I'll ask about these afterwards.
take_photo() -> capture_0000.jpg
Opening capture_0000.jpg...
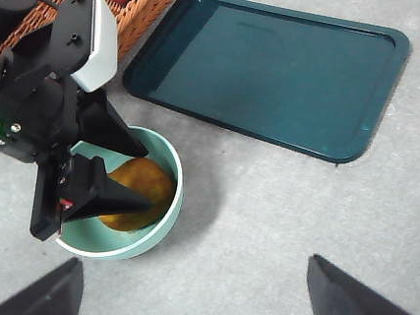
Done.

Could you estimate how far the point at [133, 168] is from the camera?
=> The distance from the camera to the point at [133, 168] is 0.369 m.
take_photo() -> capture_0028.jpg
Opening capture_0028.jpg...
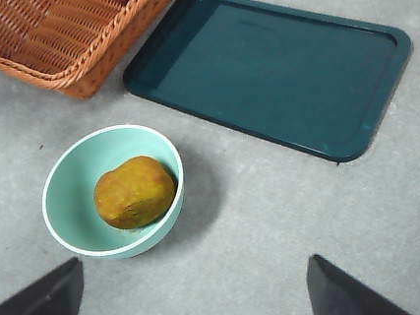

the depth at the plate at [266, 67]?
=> From the viewpoint of this photo, the plate at [266, 67] is 0.458 m away.
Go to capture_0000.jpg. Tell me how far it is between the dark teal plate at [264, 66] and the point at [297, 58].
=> The estimated distance from the point at [297, 58] to the dark teal plate at [264, 66] is 0.033 m.
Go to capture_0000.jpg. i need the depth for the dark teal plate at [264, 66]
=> The dark teal plate at [264, 66] sits 0.462 m from the camera.
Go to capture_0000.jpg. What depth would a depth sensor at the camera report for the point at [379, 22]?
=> The photo places the point at [379, 22] at a depth of 0.468 m.
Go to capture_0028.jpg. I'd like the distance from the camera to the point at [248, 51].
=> The distance between the lens and the point at [248, 51] is 0.475 m.
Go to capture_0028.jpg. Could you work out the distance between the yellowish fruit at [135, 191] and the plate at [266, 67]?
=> The segment joining the yellowish fruit at [135, 191] and the plate at [266, 67] has a length of 0.194 m.
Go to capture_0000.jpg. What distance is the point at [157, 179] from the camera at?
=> Seen from the camera, the point at [157, 179] lies at a depth of 0.367 m.
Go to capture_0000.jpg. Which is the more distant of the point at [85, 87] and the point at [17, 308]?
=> Comparing the point at [17, 308] and the point at [85, 87], the more distant object is the point at [85, 87].
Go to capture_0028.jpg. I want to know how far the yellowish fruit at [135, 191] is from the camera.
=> The yellowish fruit at [135, 191] appears at a camera distance of 0.363 m.
